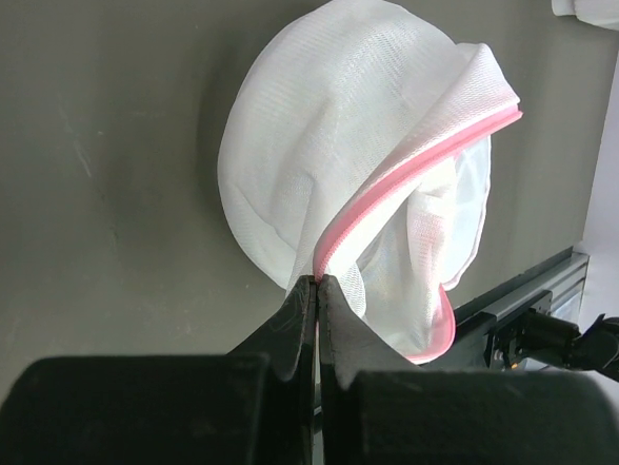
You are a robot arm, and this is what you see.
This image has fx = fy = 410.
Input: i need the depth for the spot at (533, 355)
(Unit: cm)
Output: 52.7 cm.
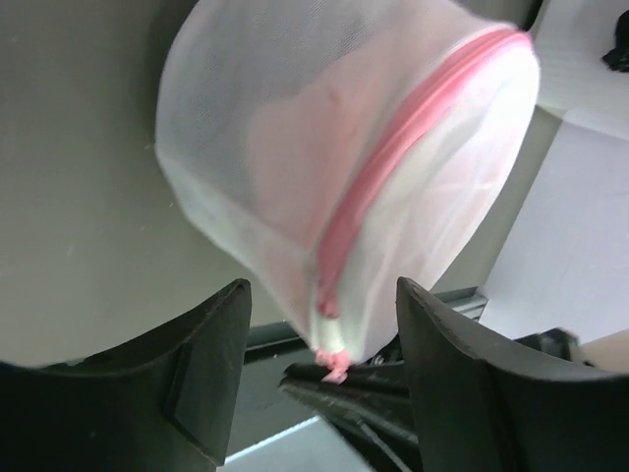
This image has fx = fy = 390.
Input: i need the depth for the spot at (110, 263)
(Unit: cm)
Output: 23.3 cm.
